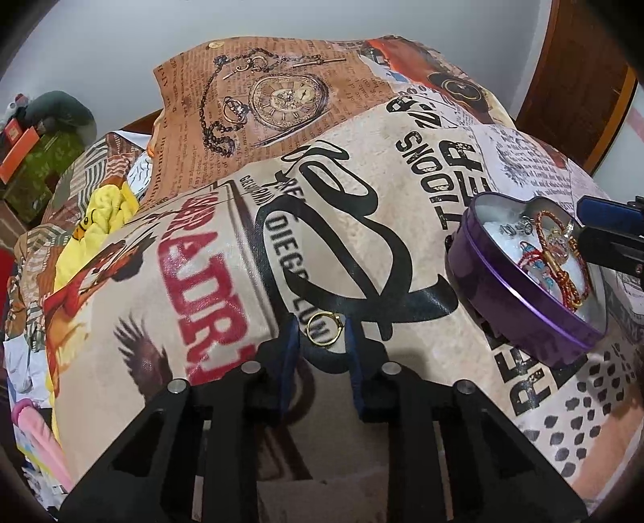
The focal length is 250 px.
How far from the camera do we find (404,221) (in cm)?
14.1

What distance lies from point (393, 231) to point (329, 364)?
8.3 centimetres

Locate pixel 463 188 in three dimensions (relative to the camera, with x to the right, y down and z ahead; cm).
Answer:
(9.7, -4.8, 14.4)

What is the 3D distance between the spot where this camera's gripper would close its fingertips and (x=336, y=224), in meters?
0.059

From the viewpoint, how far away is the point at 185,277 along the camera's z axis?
113 millimetres

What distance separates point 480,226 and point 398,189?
0.247 feet

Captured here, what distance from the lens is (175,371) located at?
0.091m

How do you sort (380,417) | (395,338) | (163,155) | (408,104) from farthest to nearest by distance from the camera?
(163,155), (408,104), (395,338), (380,417)

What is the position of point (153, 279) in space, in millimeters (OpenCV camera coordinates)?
(-92, 11, 111)

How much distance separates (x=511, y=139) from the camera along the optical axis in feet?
0.621

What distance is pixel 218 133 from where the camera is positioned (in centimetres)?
31.5

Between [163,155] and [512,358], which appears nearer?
[512,358]

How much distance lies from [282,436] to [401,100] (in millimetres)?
325

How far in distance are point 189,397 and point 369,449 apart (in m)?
0.071

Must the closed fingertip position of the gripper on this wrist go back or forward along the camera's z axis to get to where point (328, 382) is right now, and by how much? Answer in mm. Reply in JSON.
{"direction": "back", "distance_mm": 28}

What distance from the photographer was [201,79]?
0.983 ft

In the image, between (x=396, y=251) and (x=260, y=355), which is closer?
(x=260, y=355)

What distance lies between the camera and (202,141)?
12.59 inches

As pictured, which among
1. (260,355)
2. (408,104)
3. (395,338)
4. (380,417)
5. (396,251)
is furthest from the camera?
(408,104)

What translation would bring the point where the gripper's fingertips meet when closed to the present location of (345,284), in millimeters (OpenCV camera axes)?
(13, -21, 1)

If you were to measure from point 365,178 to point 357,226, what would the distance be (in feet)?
0.155

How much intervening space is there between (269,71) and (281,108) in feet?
0.307

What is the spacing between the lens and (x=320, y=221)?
14.3cm

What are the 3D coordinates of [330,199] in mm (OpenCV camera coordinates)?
(5, -38, 156)

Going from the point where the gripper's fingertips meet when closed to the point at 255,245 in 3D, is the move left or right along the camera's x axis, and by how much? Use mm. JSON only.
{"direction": "left", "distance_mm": 33}

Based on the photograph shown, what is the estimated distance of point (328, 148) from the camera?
190mm

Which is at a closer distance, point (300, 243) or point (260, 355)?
point (260, 355)
